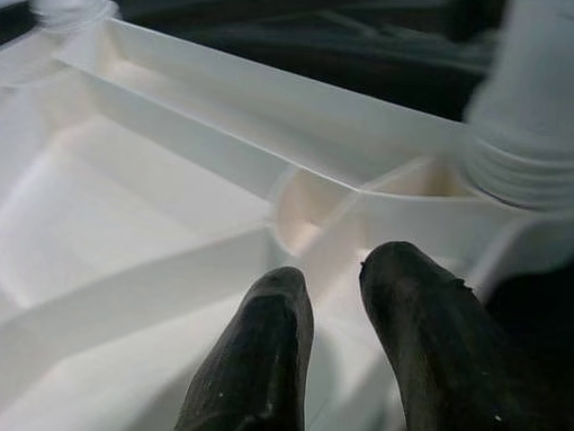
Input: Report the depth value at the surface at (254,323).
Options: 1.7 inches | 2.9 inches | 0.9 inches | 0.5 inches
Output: 2.9 inches
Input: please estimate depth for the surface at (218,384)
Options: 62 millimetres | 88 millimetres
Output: 62 millimetres
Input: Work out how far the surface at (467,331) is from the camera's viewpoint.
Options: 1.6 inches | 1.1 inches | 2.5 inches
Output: 2.5 inches
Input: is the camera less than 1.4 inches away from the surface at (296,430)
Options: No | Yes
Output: No
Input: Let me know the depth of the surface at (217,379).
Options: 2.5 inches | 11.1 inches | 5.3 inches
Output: 2.5 inches
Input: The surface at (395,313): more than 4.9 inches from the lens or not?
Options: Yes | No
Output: No
